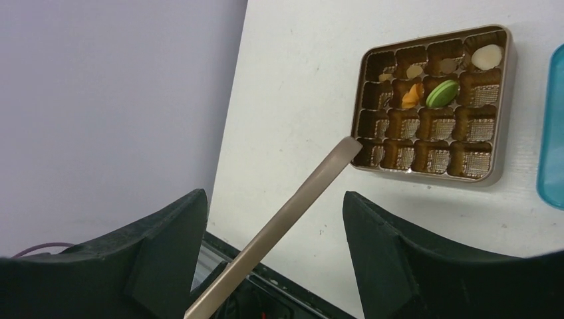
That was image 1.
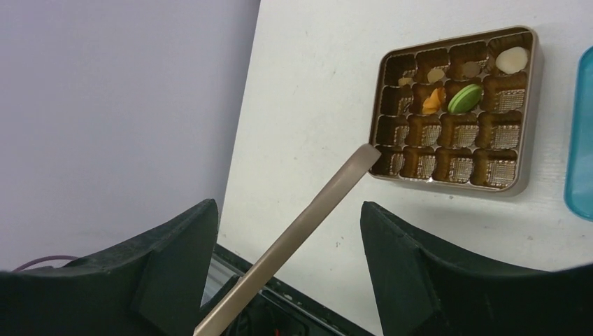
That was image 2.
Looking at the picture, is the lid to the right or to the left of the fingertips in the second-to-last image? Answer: right
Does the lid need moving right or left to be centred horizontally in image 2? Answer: left
